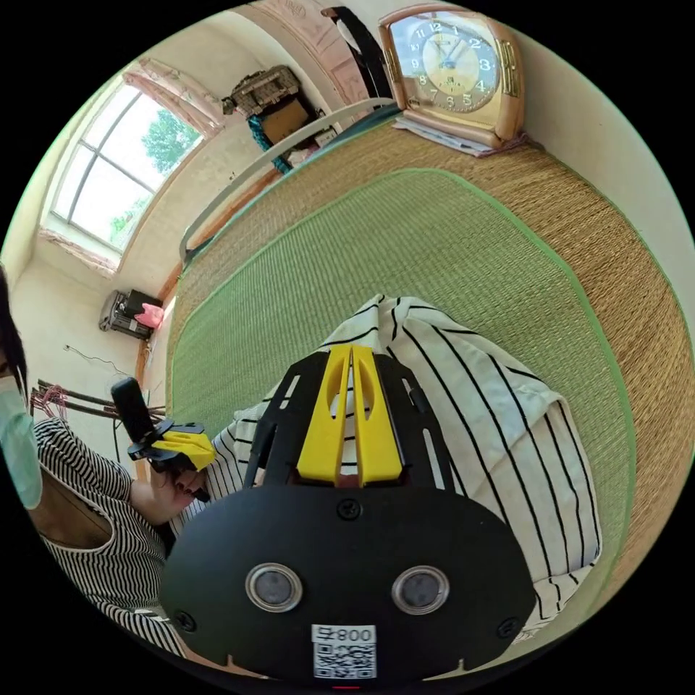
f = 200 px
Query: How far is the spot at pixel <472, 494> to the spot at pixel <311, 181> (millimeters)? Format: JSON
Result: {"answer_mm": 590}
Query: Which of these is closer to the viewer: the spot at pixel <302, 352> or the spot at pixel <195, 407>? Format: JSON
Result: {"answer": "spot at pixel <302, 352>"}
Query: what is distance of the spot at pixel <311, 181> to the camera
(in millimeters) Format: JSON
Result: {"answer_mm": 358}
